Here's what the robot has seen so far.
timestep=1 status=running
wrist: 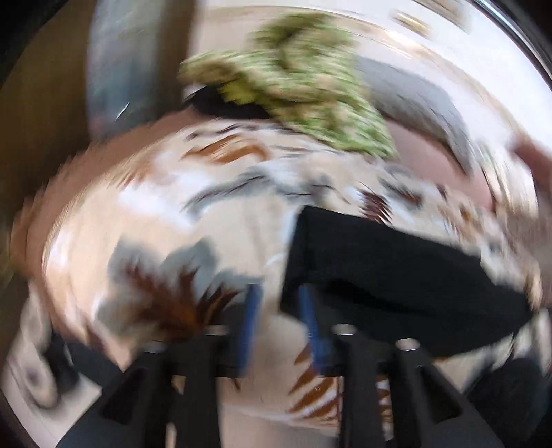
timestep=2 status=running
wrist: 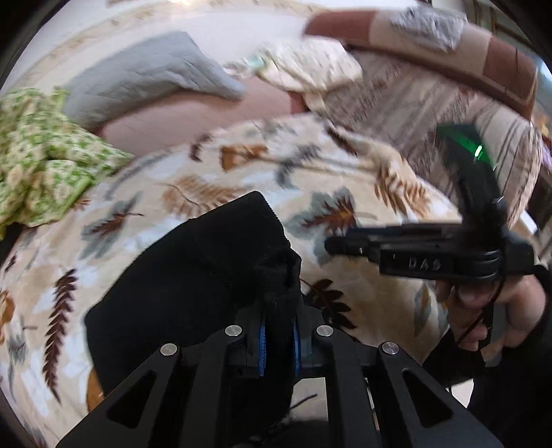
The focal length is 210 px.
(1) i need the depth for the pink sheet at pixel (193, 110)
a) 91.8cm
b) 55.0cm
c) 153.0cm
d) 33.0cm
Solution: b
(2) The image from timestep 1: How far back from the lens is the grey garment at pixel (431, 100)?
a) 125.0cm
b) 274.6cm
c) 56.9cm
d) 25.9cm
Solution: c
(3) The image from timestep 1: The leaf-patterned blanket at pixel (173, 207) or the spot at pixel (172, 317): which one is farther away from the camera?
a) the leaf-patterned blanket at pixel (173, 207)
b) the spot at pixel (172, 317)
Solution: a
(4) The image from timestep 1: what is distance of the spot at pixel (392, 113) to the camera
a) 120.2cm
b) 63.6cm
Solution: b
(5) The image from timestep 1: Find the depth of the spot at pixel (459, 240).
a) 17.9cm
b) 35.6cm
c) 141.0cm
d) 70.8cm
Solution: b
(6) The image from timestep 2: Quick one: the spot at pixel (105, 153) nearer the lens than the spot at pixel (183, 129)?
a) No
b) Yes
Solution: b
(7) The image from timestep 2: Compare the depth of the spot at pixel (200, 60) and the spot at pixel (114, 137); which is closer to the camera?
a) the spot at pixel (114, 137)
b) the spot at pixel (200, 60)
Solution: b
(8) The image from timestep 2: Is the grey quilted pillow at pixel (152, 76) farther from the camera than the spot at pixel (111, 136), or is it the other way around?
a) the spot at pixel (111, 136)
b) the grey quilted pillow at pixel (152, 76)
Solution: a
